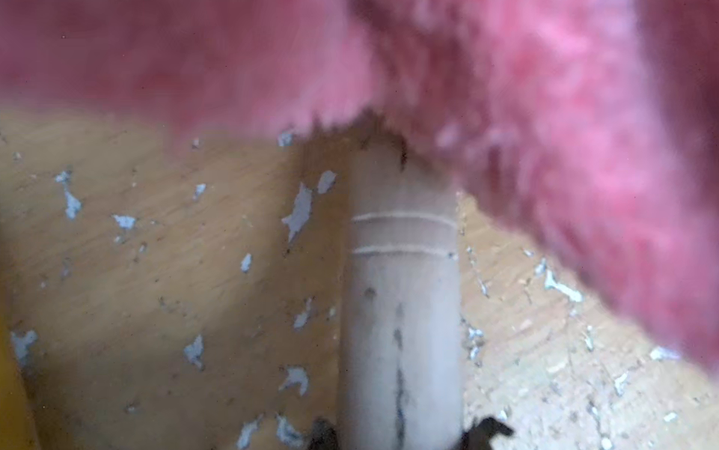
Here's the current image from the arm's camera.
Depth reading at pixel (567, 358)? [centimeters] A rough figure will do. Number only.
14
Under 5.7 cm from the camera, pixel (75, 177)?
no
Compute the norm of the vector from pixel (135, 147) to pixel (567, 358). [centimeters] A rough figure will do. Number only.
13
